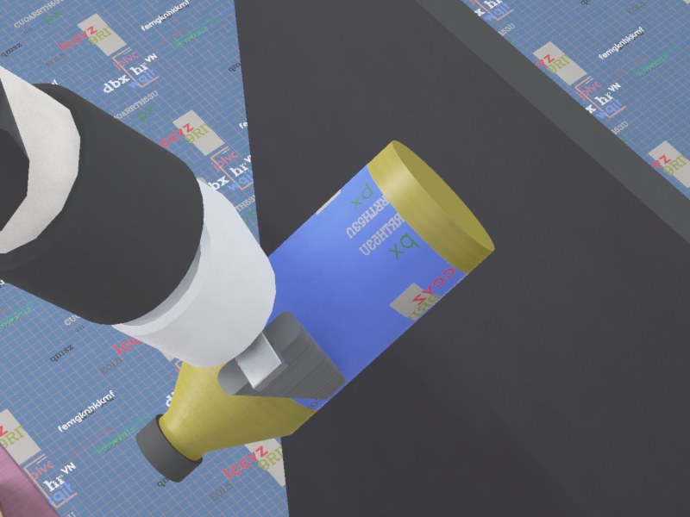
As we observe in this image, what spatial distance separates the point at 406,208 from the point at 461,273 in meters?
0.041

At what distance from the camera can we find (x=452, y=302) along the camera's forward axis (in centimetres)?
128.6

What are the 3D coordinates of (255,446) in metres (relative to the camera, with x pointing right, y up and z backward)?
(-0.100, -0.211, -2.116)

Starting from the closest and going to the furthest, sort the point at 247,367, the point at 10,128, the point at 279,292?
the point at 10,128 → the point at 247,367 → the point at 279,292

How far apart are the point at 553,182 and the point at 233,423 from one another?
308 millimetres

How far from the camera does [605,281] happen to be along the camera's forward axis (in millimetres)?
1084

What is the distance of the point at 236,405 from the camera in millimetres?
827

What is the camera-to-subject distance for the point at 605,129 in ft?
3.361

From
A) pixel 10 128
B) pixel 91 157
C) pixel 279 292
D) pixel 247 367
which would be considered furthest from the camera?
pixel 279 292

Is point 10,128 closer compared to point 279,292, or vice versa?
point 10,128

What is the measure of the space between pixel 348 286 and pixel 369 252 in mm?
17

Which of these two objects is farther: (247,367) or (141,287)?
(247,367)

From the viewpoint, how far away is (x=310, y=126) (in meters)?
1.315

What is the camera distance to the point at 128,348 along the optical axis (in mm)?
2191

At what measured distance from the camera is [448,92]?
111.0 centimetres

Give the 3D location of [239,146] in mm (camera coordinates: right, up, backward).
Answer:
(-131, 139, -2349)

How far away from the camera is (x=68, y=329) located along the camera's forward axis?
2.207 meters

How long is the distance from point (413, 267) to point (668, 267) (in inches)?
9.88

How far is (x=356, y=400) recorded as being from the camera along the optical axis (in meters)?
1.573

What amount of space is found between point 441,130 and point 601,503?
29.6 centimetres

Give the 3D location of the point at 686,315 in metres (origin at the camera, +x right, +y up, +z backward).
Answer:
(0.186, -0.031, -1.028)

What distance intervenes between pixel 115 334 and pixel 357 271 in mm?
1421
